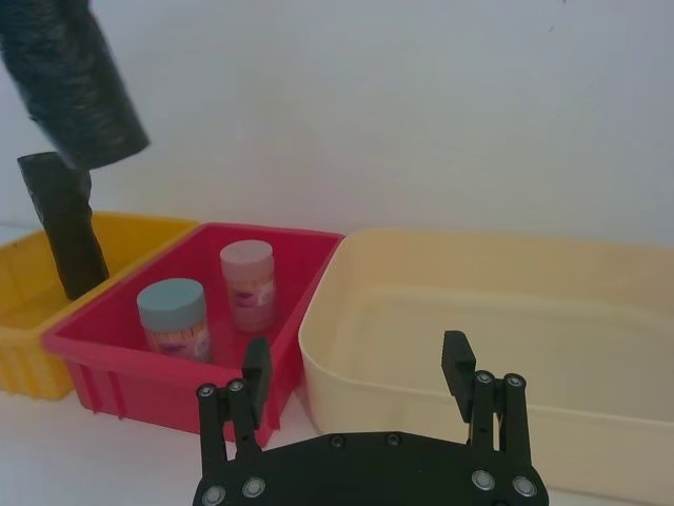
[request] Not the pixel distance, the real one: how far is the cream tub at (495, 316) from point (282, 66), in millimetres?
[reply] Approx. 367 millimetres
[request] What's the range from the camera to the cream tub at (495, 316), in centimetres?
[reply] Approx. 43.5 centimetres
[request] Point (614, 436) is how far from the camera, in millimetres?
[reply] Approx. 229 millimetres
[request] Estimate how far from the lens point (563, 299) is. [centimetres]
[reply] Approx. 44.2 centimetres
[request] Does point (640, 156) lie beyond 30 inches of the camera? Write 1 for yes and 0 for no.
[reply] 0
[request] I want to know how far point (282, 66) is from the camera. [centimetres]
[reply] Approx. 47.8 centimetres
